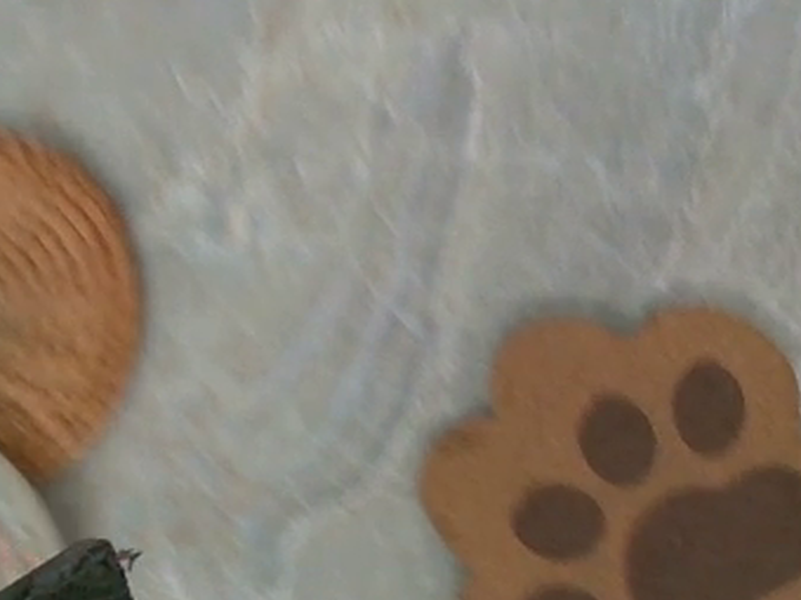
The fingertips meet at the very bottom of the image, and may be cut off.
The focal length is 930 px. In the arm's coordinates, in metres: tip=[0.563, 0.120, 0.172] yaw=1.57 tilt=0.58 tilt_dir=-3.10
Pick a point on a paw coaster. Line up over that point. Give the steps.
Paw coaster: pixel (660, 532)
Going straight down, the gripper lands at: (518, 451)
Error right in the image: about 0.037 m
Error up in the image: about -0.022 m
Image right, in the arm's axes = (cos(yaw), sin(yaw)) = (cos(1.57), sin(1.57)) = (0.001, 1.000)
Image up, in the arm's axes = (-sin(yaw), cos(yaw)) = (-1.000, 0.001)
Move = error right * image right + error up * image up = 0.037 * (0.001, 1.000) + (-0.022) * (-1.000, 0.001) = (0.022, 0.037) m
Goal = tip + move = (0.563, 0.120) + (0.022, 0.037) = (0.585, 0.157) m
Distance to move = sqrt(0.022^2 + 0.037^2) = 0.043 m
Already lined up (within 0.02 m)? 0.043 >= 0.02, so no
